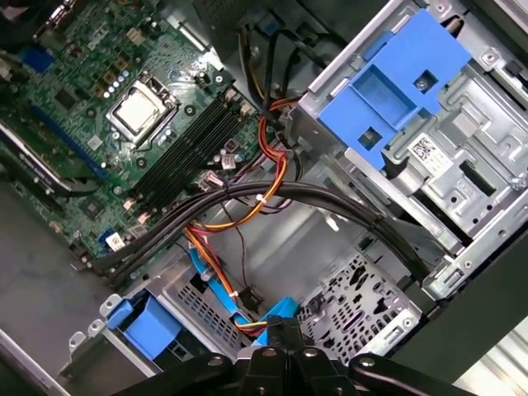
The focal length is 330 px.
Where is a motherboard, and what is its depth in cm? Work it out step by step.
Location: (120, 119)
Opposite edges: (20, 195), (197, 48)
Span in pixels = sqrt((197 - 20)^2 + (195 - 48)^2) = 230 px
Physical span: about 24.8 cm
Depth = focal length * physical span / span in pixels = 330 * 24.8 / 230 = 35.6 cm
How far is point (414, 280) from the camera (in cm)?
18.7
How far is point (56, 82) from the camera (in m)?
0.340
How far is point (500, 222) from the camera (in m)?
0.181
